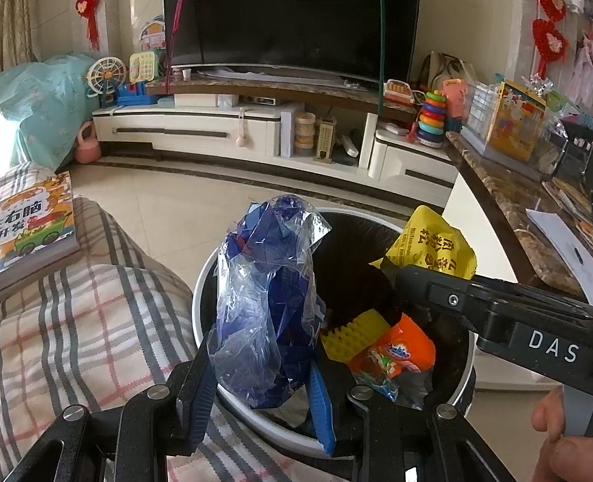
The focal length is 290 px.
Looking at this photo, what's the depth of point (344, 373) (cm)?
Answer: 8.7 centimetres.
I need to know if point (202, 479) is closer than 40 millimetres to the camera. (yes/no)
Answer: No.
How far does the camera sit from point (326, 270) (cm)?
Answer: 28.0 centimetres.
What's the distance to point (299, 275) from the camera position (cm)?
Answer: 10.0 centimetres.
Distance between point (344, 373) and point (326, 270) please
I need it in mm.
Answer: 194 millimetres.
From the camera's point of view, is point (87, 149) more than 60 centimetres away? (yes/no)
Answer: Yes.
